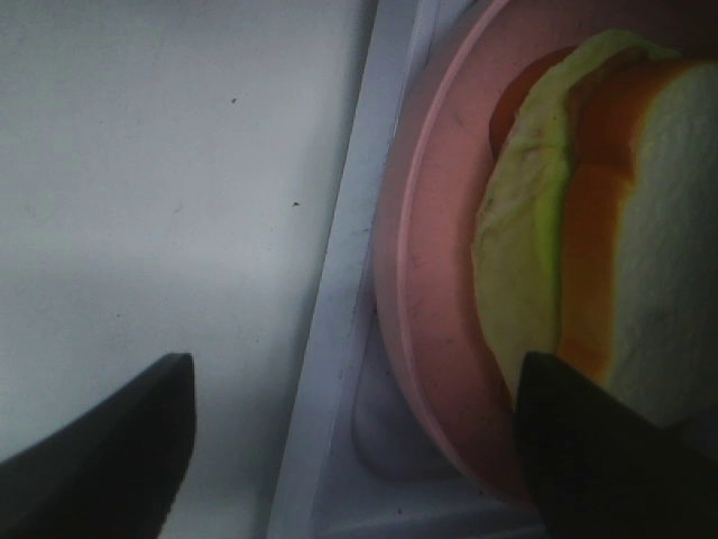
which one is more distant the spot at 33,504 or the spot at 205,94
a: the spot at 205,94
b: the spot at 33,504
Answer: a
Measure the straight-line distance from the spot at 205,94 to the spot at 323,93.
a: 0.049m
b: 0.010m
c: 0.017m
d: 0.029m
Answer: a
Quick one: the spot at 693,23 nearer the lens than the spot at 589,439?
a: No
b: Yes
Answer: a
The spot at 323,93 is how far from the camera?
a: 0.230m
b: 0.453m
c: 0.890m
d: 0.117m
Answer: a
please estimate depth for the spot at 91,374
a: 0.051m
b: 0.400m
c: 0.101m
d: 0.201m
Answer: d
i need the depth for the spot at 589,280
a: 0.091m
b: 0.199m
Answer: b
